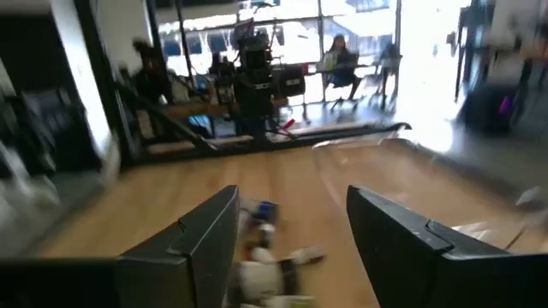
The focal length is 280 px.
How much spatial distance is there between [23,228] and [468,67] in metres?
3.89

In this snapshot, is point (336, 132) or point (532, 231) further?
point (336, 132)

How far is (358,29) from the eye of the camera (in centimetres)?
353.1

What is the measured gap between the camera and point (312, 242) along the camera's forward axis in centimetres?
38.3

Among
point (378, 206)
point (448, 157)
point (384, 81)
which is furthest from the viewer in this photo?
point (384, 81)

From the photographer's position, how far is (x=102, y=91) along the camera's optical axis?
686mm

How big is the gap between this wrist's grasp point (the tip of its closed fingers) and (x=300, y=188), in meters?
0.43

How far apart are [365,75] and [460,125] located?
1268 millimetres

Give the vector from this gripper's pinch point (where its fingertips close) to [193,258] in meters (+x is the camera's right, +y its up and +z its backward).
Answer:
(-0.028, -0.005, 0.047)

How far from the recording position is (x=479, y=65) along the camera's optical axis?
3021mm

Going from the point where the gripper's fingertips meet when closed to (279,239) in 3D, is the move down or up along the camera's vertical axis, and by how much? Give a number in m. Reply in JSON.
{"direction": "down", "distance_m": 0.103}

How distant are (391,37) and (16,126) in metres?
3.88

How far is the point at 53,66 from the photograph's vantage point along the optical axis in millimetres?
2168

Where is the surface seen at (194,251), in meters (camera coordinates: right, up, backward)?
(-0.018, -0.022, -0.063)

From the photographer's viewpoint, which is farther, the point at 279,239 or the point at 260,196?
the point at 260,196

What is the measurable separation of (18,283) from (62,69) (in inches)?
110.29

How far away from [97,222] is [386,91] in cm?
386.0

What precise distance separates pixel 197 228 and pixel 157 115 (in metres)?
0.74

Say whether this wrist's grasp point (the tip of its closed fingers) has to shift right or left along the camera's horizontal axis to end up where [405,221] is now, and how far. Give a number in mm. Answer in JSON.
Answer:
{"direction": "right", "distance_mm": 24}

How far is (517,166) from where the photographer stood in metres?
2.21

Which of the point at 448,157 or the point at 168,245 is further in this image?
the point at 448,157

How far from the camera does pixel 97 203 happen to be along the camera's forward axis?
1.877 ft

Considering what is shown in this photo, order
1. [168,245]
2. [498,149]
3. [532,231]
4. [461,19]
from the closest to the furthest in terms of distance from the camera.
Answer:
[168,245] < [532,231] < [498,149] < [461,19]

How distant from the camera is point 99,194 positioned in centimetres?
60.9

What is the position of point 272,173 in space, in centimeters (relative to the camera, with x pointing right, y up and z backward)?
(-0.1, -4.3, -62.3)

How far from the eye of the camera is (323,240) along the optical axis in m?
0.38

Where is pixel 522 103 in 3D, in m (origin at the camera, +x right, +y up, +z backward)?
(2.472, 0.504, -2.739)
